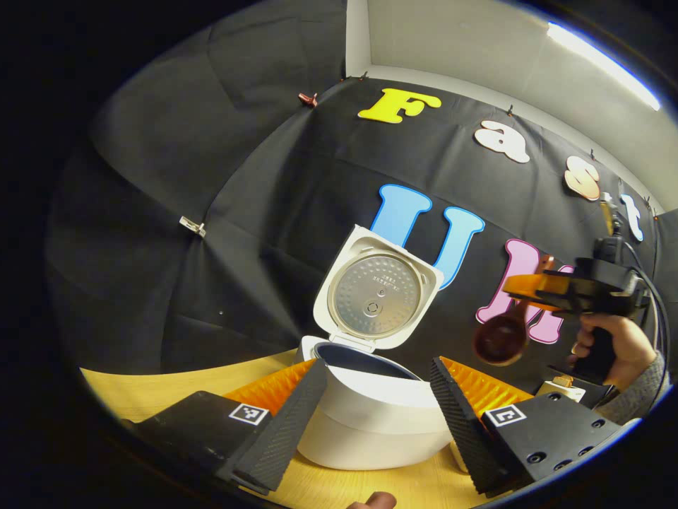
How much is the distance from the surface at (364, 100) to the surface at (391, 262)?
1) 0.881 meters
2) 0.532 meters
1
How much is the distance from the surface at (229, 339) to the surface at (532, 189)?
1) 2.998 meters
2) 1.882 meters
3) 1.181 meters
3
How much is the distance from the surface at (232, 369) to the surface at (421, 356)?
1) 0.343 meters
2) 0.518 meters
2
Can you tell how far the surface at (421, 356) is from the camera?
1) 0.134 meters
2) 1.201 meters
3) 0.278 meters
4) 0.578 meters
4
